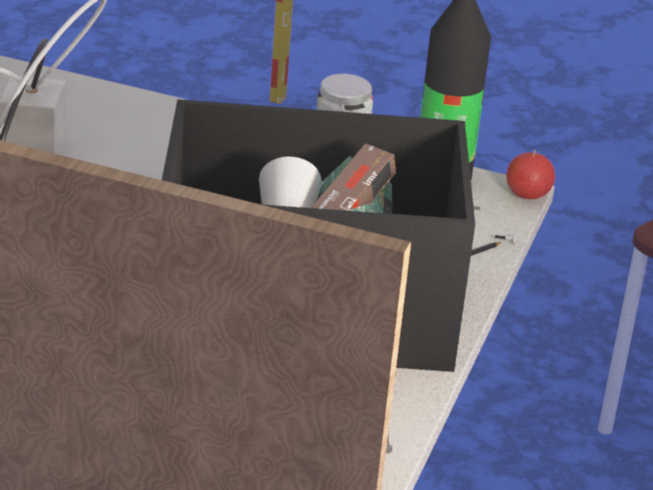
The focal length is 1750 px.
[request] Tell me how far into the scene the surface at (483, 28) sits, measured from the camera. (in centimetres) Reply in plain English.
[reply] It's 248 centimeters away.
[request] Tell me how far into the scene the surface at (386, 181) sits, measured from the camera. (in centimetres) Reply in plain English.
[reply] It's 227 centimeters away.
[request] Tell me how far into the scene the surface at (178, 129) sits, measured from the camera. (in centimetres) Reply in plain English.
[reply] It's 223 centimeters away.
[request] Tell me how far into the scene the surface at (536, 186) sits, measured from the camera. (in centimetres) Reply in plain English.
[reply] It's 254 centimeters away.
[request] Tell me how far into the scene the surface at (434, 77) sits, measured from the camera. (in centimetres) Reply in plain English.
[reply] It's 251 centimeters away.
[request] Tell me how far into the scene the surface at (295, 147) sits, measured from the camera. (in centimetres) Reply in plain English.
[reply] It's 232 centimeters away.
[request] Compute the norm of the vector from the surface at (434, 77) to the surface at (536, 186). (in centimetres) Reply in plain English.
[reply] 22 centimeters
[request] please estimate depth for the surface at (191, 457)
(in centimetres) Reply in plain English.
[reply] About 184 centimeters from the camera.
